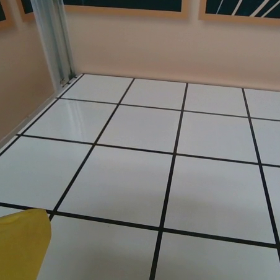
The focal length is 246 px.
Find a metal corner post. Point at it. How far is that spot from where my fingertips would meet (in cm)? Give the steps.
Where the fingertips would meet: pixel (171, 222), depth ≈ 9.4 cm
Metal corner post: pixel (54, 31), depth ≈ 45.0 cm
Forward = object depth - fingertip depth = 45.0 - 9.4 = 35.6 cm
Right of the fingertips ≈ -21.1 cm
Down from the fingertips ≈ -22.1 cm
Total distance = sqrt(forward^2 + right^2 + down^2) = sqrt(35.6^2 + (-21.1)^2 + (-22.1)^2) = 46.9 cm
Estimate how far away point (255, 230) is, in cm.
21.4
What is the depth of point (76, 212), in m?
0.22
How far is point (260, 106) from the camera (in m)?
0.39
